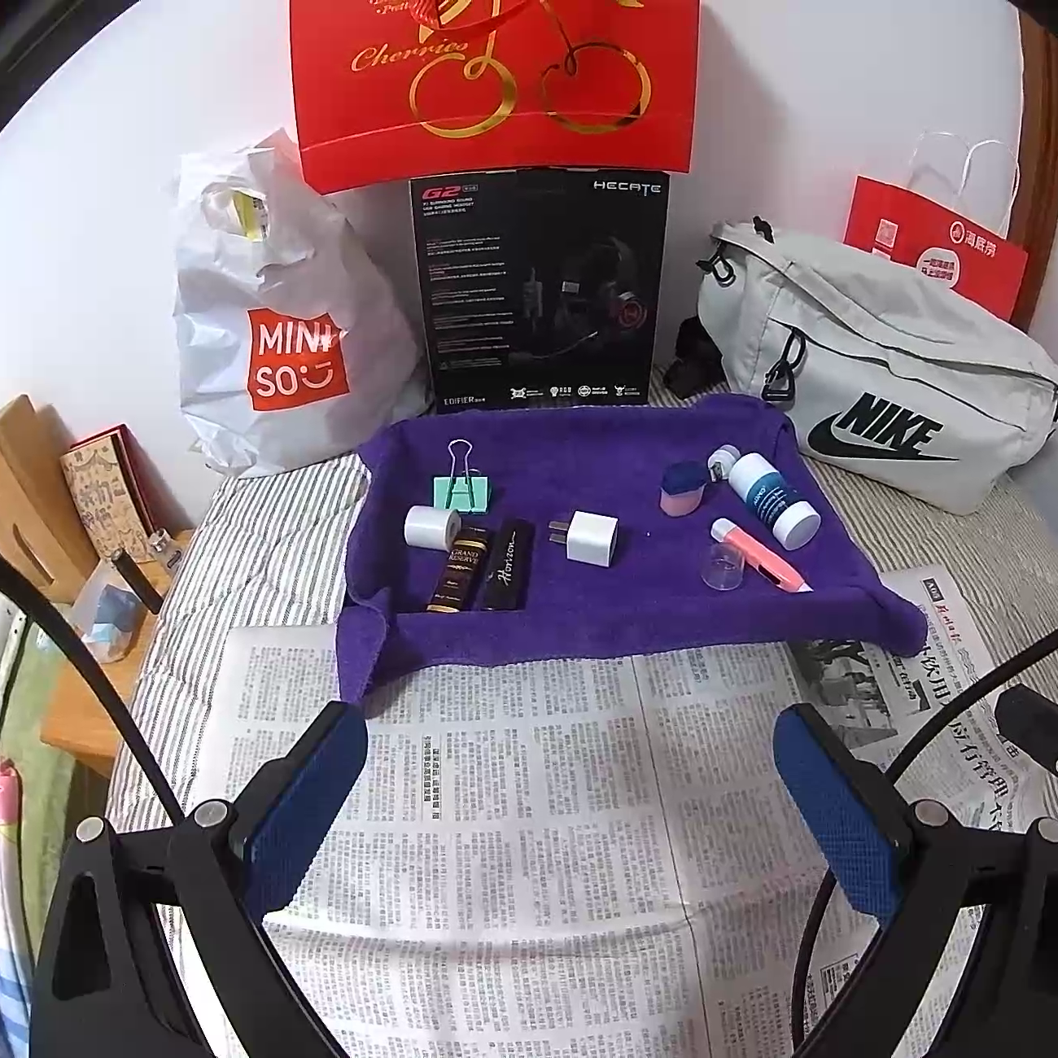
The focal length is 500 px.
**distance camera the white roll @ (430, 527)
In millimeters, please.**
321

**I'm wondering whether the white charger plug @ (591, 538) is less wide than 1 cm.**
No.

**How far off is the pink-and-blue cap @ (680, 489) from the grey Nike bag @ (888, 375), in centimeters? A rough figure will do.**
22

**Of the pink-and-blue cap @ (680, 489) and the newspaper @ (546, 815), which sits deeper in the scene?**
pink-and-blue cap

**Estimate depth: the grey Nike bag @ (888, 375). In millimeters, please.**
337

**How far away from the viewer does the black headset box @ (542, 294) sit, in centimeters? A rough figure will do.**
38

